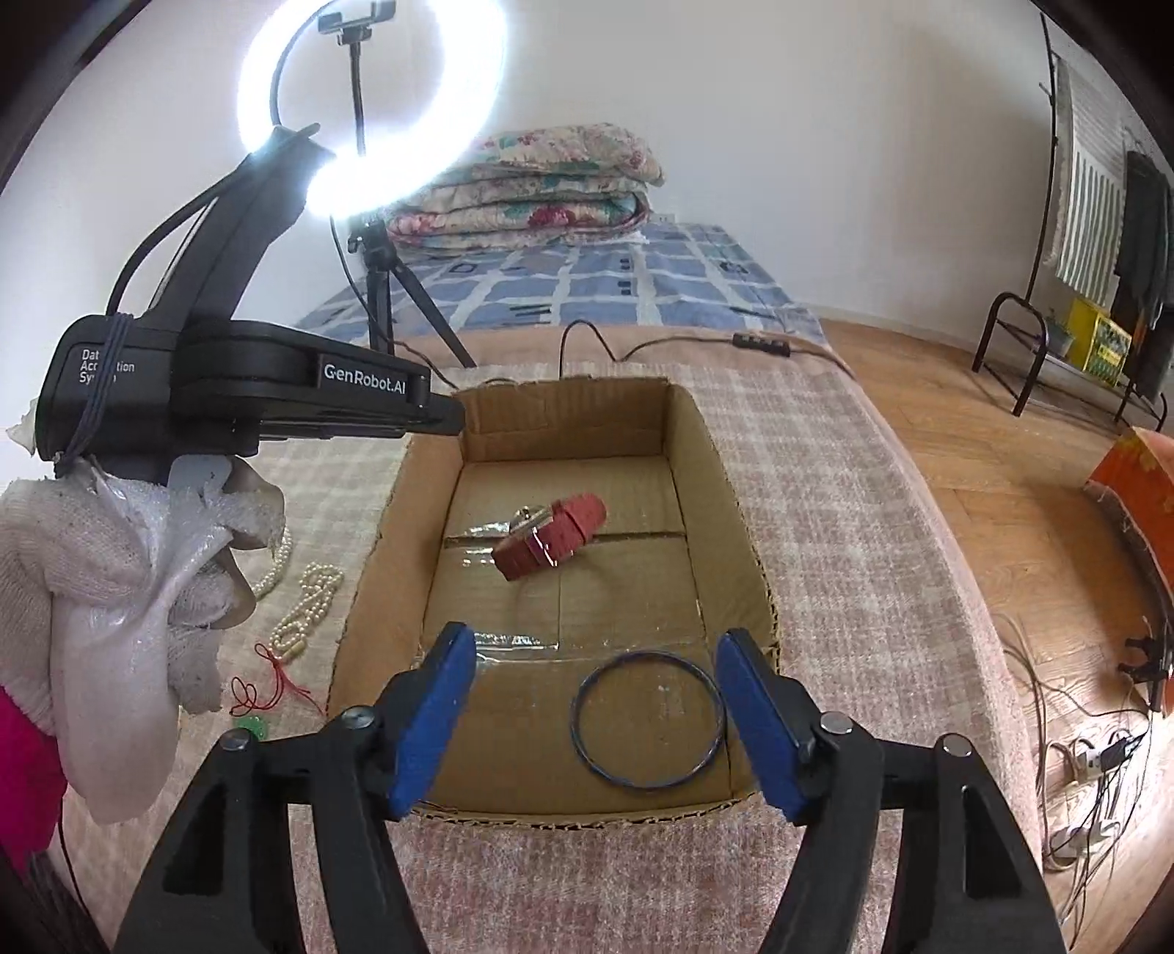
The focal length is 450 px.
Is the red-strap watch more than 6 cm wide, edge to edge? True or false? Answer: False.
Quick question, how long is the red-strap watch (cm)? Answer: 6.8 cm.
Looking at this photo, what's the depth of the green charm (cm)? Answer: 18.7 cm.
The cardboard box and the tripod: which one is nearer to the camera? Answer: The cardboard box.
